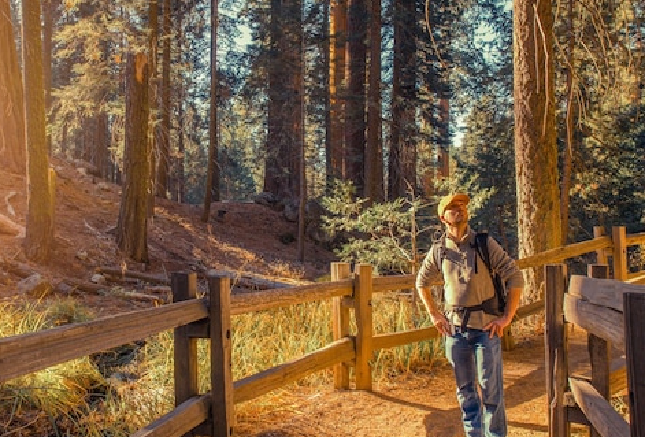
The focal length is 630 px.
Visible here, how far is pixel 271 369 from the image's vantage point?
501cm

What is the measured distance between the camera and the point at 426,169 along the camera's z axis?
1147 inches

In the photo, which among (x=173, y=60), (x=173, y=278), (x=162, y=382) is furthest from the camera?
(x=173, y=60)

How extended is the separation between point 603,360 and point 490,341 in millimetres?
933

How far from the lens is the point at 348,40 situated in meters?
20.6

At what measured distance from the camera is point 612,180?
70.7ft

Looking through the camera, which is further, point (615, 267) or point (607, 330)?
point (615, 267)

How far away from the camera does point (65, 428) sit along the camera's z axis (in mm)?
5805

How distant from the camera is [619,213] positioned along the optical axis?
23756 millimetres

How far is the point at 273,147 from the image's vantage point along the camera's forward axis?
24.7 metres

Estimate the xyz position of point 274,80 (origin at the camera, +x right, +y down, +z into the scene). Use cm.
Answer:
(-182, -527, 2409)

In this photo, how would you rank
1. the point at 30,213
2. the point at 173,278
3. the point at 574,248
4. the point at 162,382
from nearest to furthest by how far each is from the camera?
the point at 173,278, the point at 162,382, the point at 574,248, the point at 30,213

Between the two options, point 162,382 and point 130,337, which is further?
point 162,382

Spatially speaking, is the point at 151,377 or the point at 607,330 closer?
the point at 607,330

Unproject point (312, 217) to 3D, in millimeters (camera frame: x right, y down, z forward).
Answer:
(-345, -57, 23453)

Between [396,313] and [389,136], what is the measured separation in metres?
13.6

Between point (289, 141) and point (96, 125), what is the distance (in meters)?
10.3

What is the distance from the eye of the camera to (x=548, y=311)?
422 centimetres

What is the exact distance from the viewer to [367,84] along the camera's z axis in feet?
67.8

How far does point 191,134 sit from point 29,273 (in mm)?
17299

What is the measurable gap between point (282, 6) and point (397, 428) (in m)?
20.6

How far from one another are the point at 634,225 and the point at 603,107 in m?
7.54

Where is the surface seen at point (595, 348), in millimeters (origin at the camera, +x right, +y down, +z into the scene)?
(1645, 785, 3781)
